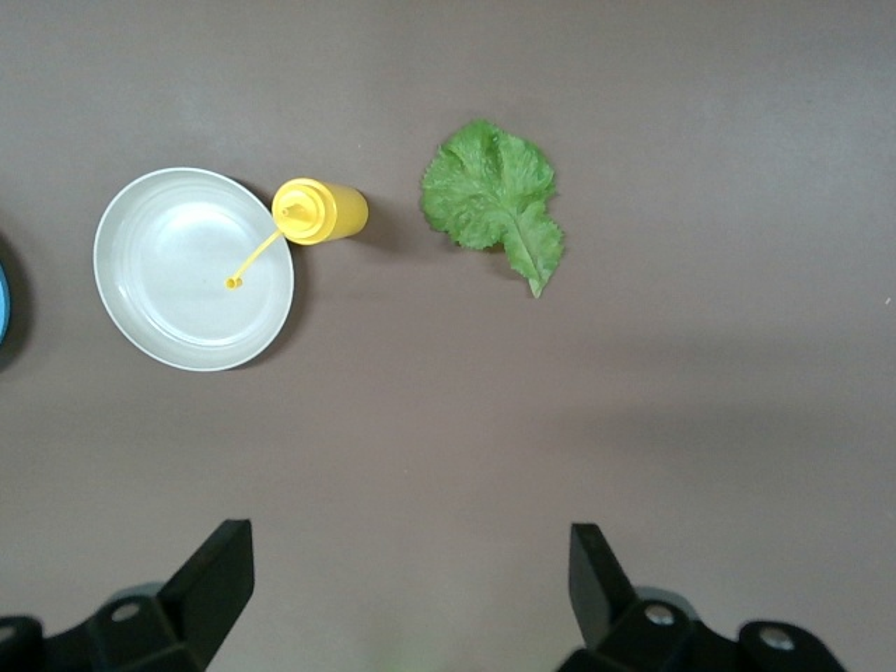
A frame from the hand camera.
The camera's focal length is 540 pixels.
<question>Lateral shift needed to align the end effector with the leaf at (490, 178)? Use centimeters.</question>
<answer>From here, 5.1 centimeters to the right.</answer>
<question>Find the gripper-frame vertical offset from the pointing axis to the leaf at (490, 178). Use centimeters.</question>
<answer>The gripper should go 16.9 centimeters up.</answer>
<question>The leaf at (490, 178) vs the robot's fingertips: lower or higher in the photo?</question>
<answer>The leaf at (490, 178) is higher in the photo.</answer>
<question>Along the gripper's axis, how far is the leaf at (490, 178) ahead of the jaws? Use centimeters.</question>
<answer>Around 36.7 centimeters to go.</answer>
